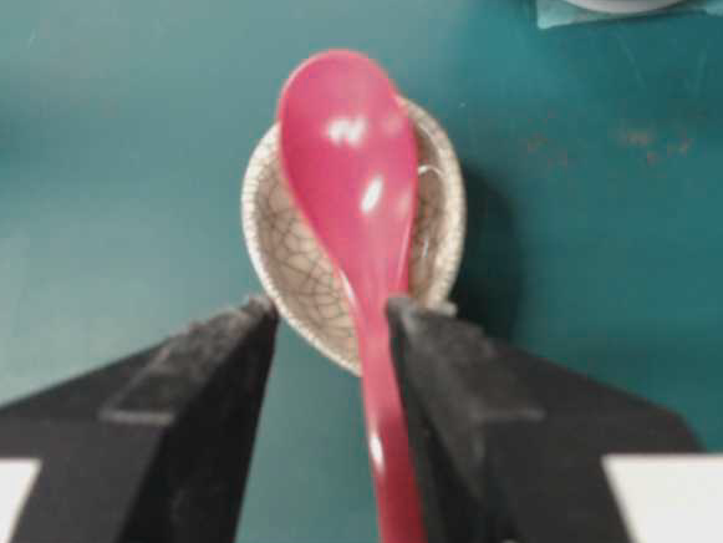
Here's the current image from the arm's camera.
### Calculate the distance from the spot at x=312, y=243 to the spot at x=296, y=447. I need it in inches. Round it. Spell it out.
two inches

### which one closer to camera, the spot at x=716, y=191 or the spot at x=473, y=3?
the spot at x=716, y=191

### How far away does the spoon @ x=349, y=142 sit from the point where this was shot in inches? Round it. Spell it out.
nine inches

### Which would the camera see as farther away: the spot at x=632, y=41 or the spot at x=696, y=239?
the spot at x=632, y=41

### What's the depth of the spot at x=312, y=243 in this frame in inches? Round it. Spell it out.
nine inches

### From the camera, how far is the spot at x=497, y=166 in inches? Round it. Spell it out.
ten inches

